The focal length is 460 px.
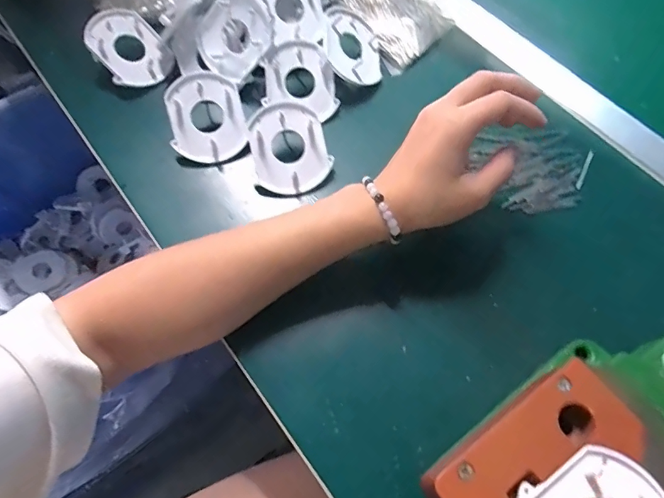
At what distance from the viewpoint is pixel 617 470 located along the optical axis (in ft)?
0.698

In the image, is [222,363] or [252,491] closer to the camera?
[252,491]

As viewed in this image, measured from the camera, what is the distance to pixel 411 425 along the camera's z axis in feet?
0.935

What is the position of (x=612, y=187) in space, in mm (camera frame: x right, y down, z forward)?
(222, -49, 361)

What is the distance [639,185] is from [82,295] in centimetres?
41.0

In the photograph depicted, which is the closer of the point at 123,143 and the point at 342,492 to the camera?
the point at 342,492

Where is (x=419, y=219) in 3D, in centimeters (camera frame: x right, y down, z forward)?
(5.4, -1.8, 28.5)

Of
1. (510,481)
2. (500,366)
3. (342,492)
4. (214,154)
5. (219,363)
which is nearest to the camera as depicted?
(510,481)

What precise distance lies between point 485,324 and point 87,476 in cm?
45.0

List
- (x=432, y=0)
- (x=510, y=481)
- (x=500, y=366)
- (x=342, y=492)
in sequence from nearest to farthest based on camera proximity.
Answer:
(x=510, y=481)
(x=342, y=492)
(x=500, y=366)
(x=432, y=0)

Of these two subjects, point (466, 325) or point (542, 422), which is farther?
point (466, 325)

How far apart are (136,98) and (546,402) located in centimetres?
38.9

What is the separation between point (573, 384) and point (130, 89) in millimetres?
404

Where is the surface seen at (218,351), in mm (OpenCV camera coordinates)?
(-131, 118, 528)

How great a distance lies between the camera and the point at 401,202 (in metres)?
0.280

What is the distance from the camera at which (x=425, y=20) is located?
442mm

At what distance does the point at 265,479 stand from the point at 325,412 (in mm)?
177

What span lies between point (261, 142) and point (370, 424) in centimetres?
21.9

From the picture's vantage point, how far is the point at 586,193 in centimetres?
36.2

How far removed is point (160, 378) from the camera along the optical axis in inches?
19.39

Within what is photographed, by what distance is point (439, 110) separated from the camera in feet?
0.914

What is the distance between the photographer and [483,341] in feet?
1.013

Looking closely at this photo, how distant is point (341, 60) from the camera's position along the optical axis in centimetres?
39.5
